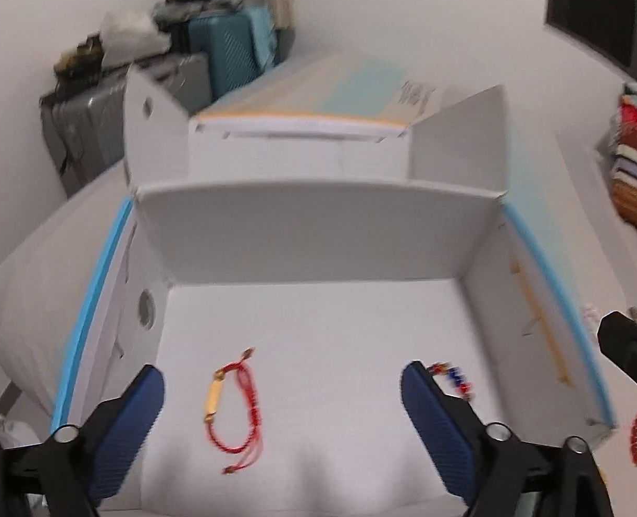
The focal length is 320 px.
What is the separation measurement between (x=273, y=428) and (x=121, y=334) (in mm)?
136

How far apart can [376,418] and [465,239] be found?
0.20 m

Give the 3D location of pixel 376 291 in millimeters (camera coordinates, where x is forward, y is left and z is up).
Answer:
(329, -61, -34)

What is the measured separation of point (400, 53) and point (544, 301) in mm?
1168

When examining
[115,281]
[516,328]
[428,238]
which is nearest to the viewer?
[115,281]

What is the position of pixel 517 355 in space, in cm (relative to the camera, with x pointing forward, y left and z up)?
(24.4, -18.7, -8.3)

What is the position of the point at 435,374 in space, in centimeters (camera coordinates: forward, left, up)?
(26.5, -10.9, -10.2)

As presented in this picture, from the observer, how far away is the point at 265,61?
100.7cm

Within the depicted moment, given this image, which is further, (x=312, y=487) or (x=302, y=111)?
(x=302, y=111)

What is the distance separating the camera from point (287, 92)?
0.80m

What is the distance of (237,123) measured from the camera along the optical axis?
434mm

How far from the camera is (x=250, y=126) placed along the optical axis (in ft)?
1.44

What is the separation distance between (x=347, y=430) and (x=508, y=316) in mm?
182

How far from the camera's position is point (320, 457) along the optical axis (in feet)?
0.69

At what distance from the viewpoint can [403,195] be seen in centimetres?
26.3

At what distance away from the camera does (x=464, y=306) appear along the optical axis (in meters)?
0.33

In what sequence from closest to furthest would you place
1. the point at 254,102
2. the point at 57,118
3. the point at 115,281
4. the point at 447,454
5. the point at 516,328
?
the point at 447,454 → the point at 115,281 → the point at 516,328 → the point at 57,118 → the point at 254,102

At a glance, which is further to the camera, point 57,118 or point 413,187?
point 57,118

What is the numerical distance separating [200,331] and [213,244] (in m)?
0.08

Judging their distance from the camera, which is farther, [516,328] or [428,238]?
[428,238]

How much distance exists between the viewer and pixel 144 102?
0.25 meters

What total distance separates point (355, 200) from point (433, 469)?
0.762 ft

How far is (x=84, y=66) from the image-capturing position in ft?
1.71
